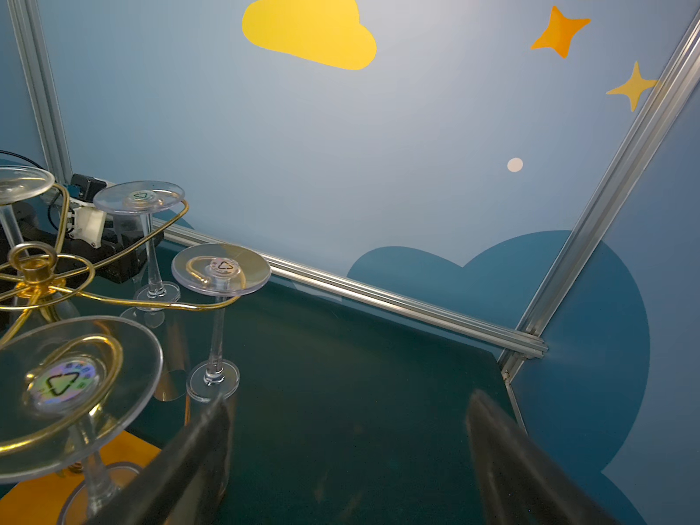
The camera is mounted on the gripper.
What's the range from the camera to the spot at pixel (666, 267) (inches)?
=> 16.8
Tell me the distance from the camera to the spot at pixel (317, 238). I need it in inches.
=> 27.4
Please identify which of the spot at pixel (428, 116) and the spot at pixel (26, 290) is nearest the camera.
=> spot at pixel (26, 290)
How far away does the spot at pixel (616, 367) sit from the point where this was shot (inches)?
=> 18.8
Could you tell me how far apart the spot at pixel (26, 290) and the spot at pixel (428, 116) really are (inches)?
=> 22.4
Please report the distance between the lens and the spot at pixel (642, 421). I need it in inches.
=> 16.7
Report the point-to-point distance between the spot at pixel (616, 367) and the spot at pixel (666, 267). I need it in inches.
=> 6.1
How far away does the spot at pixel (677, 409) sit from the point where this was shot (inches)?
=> 15.2
